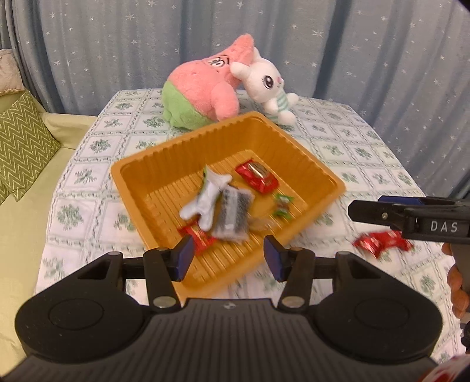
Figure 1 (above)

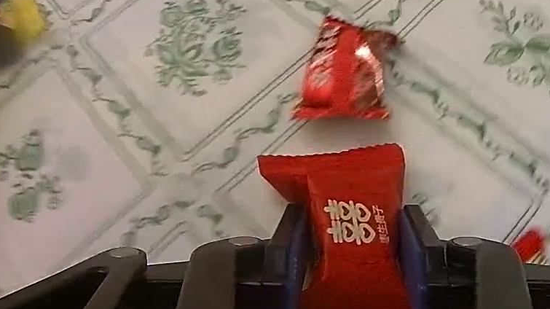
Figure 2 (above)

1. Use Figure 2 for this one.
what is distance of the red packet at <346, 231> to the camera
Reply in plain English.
Its depth is about 4.9 inches.
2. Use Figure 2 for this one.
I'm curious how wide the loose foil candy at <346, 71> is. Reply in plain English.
About 1.1 inches across.
